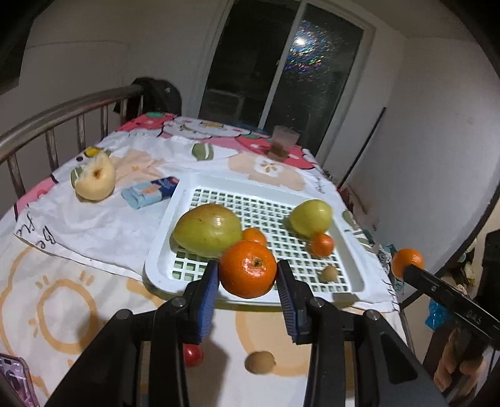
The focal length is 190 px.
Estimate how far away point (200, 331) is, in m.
0.064
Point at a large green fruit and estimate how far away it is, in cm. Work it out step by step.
Position in the image: (207, 229)
Endpoints: (184, 247), (232, 212)
Size in pixels = √((232 - 184)² + (247 - 212)²) = 59 px
True size ≈ 7.1 cm
Depth = focal length × true size / size in pixels = 190 × 7.1 / 59 = 22.9 cm
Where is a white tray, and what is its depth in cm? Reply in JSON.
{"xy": [261, 207], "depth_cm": 36.8}
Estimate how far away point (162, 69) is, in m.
1.432
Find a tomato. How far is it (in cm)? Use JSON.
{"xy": [193, 352], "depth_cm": 13.9}
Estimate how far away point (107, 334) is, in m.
0.049
